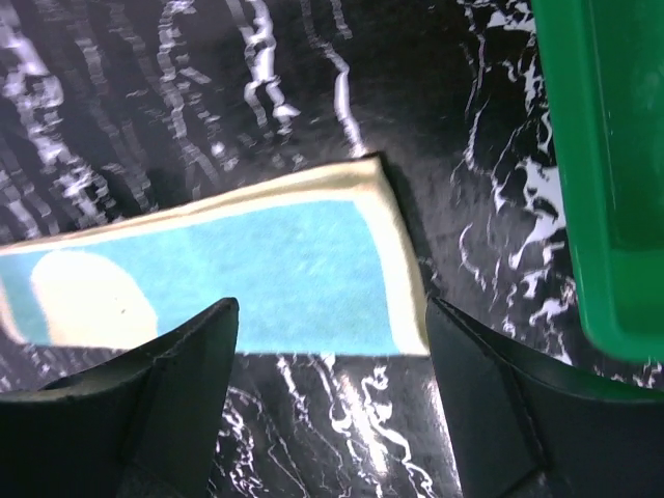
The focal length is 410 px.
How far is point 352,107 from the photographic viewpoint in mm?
213

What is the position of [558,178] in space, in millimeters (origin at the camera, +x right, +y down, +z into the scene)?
(104, -35, 189)

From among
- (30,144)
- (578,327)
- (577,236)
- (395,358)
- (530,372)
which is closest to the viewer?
(530,372)

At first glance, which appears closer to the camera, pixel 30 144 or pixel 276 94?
pixel 276 94

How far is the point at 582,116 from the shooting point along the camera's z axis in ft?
0.398

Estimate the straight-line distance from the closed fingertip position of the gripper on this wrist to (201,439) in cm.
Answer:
6.2

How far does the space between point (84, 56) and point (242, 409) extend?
0.315 m

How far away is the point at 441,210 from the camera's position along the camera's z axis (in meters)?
0.219

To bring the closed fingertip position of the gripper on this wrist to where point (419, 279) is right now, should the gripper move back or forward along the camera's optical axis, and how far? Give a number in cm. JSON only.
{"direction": "forward", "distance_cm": 8.7}

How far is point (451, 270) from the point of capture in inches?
9.16

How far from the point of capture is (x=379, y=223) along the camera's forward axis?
0.218 meters

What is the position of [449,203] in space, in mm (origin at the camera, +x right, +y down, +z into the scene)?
(60, -26, 216)

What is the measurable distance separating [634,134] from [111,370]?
205 millimetres

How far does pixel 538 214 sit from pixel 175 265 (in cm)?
26.3

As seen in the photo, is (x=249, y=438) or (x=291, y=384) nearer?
(x=291, y=384)

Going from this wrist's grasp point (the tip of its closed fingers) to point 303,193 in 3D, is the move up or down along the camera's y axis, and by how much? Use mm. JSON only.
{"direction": "up", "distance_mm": 55}

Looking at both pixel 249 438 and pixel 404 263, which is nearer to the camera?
pixel 404 263

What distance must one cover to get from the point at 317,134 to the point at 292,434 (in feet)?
0.911

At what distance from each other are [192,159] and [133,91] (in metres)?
0.058

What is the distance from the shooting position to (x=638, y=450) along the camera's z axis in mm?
49

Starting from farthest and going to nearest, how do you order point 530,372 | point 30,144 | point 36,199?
point 36,199, point 30,144, point 530,372

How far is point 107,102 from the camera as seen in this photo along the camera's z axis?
278 millimetres

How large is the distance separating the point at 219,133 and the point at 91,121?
0.114 metres

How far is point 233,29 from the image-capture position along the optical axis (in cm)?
21.9

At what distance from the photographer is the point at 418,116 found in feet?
0.661

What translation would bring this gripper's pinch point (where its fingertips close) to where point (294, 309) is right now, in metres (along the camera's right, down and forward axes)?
(-0.029, 0.021, 0.145)

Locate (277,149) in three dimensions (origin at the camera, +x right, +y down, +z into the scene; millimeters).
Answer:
(-35, -62, 242)
